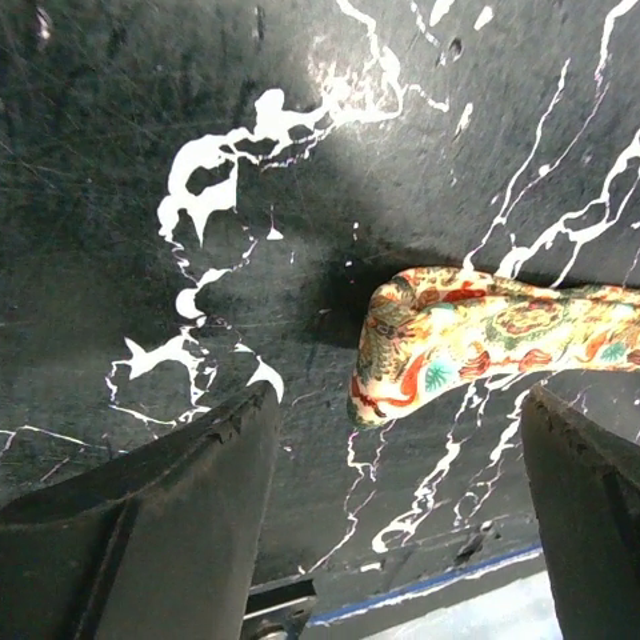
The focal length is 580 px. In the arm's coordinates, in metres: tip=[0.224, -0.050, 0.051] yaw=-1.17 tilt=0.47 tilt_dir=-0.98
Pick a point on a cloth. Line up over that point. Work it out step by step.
Cloth: at (462, 327)
Going straight down, the gripper lands at: (385, 374)
Gap right in the picture: about 0.028 m
Gap up in the picture: about -0.002 m
Picture right, in the arm's axes = (cos(yaw), sin(yaw)) = (cos(-1.17), sin(-1.17)) = (0.390, -0.921)
Picture up, in the arm's axes = (-sin(yaw), cos(yaw)) = (0.921, 0.390)
Move = gap right * picture right + gap up * picture up = 0.028 * (0.390, -0.921) + (-0.002) * (0.921, 0.390) = (0.009, -0.027) m
Target = tip + move = (0.224, -0.050) + (0.009, -0.027) = (0.233, -0.077) m
Length of the move = sqrt(0.009^2 + (-0.027)^2) = 0.028 m
Already lined up (within 0.02 m)? 0.028 >= 0.02, so no
